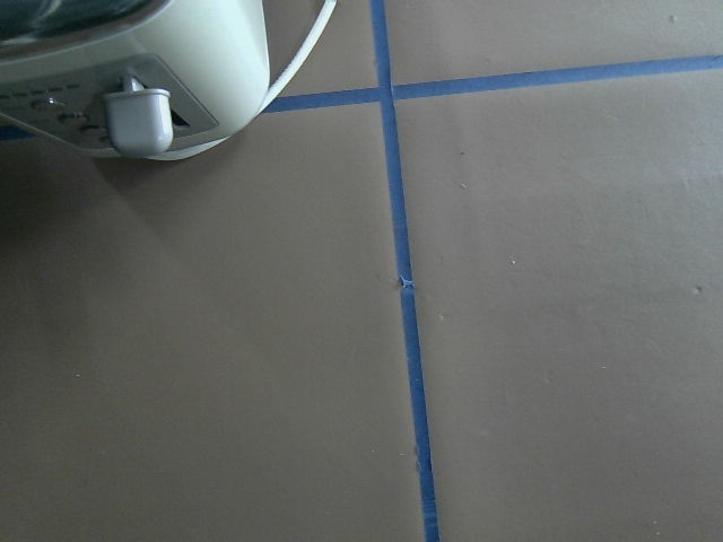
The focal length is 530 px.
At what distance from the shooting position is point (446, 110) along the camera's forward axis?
366mm

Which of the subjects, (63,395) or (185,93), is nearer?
(185,93)

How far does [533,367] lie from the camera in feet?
1.217

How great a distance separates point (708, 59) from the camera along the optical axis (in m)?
0.366

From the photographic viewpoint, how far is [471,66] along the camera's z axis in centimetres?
36.6

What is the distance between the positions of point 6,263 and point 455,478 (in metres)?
0.350

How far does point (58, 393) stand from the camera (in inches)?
14.51

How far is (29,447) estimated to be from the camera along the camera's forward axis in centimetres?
36.9

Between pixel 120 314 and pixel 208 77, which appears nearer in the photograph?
pixel 208 77

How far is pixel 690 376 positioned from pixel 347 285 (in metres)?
0.252

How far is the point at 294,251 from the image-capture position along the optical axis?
0.368 metres

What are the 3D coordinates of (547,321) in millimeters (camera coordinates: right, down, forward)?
(130, 33, 370)

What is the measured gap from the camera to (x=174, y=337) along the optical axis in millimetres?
369

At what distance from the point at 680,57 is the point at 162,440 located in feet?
1.487

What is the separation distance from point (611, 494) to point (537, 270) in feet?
0.551

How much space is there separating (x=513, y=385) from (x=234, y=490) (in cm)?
21.0

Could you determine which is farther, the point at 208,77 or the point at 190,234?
the point at 190,234

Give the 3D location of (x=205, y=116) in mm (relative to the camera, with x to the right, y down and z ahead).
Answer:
(-86, -87, 289)

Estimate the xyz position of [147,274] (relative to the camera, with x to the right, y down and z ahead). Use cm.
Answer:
(-15.0, 0.1, 36.7)

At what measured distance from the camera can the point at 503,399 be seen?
371 mm

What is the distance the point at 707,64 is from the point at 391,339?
294 millimetres
